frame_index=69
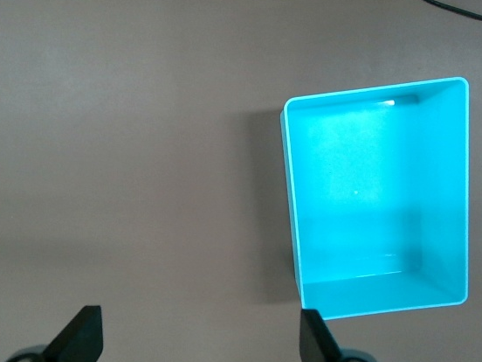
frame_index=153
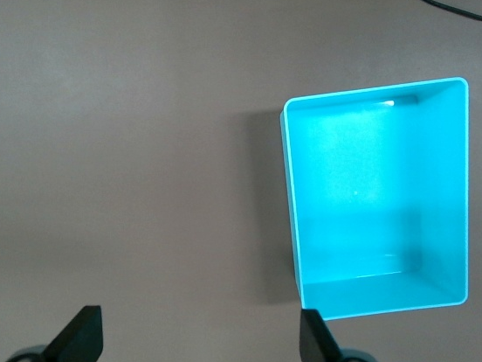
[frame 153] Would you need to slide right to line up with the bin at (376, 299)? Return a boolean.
True
